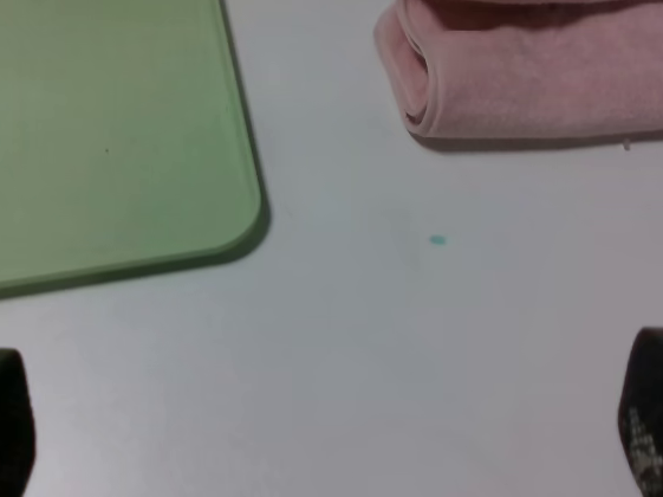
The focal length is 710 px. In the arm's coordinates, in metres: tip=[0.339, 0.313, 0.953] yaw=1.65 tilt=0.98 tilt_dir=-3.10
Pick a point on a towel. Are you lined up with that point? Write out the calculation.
Towel: at (532, 47)
Going straight down, the gripper lands: below the picture
Error right in the picture ~ 0.135 m
Error up in the picture ~ 0.248 m
Picture right, in the arm's axes = (cos(yaw), sin(yaw)) = (cos(1.65), sin(1.65)) = (-0.079, 0.997)
Picture up, in the arm's axes = (-sin(yaw), cos(yaw)) = (-0.997, -0.079)
Move = error right * picture right + error up * picture up = 0.135 * (-0.079, 0.997) + 0.248 * (-0.997, -0.079) = (-0.258, 0.115) m
Target = tip + move = (0.339, 0.313) + (-0.258, 0.115) = (0.081, 0.428) m
Distance to move = sqrt((-0.258)**2 + 0.115**2) = 0.282 m
Lined up (within 0.02 m)? 0.282 >= 0.02, so no
